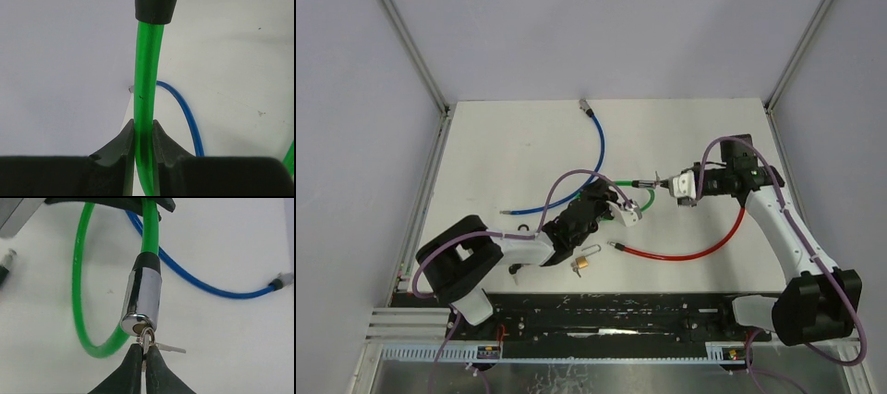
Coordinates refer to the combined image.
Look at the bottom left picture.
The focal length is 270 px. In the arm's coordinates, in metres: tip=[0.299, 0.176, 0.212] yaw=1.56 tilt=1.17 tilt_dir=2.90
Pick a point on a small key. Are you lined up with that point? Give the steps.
Small key: at (144, 338)
Going straight down, the gripper lands at: (68, 370)
Offset right in the image ≈ -0.001 m
Offset up in the image ≈ 0.008 m
Image right, in the arm's axes = (cos(yaw), sin(yaw)) = (cos(1.56), sin(1.56)) = (0.011, 1.000)
Image up, in the arm's axes = (-sin(yaw), cos(yaw)) = (-1.000, 0.011)
Move = offset right × image right + offset up × image up = -0.001 × (0.011, 1.000) + 0.008 × (-1.000, 0.011) = (-0.008, -0.001) m
Target = tip + move = (0.299, 0.176) + (-0.008, -0.001) = (0.291, 0.175) m
Length of the move = √((-0.008)² + (-0.001)²) = 0.008 m
Lined up (within 0.02 m)? 0.008 < 0.02, so yes
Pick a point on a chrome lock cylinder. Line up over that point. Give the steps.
Chrome lock cylinder: at (143, 298)
Going straight down, the gripper lands at: (68, 370)
Offset right in the image ≈ -0.001 m
Offset up in the image ≈ 0.032 m
Image right, in the arm's axes = (cos(yaw), sin(yaw)) = (cos(1.56), sin(1.56)) = (0.011, 1.000)
Image up, in the arm's axes = (-sin(yaw), cos(yaw)) = (-1.000, 0.011)
Move = offset right × image right + offset up × image up = -0.001 × (0.011, 1.000) + 0.032 × (-1.000, 0.011) = (-0.032, -0.001) m
Target = tip + move = (0.299, 0.176) + (-0.032, -0.001) = (0.267, 0.175) m
Length of the move = √((-0.032)² + (-0.001)²) = 0.032 m
Lined up before the move (within 0.02 m)? 0.032 ≥ 0.02, so no
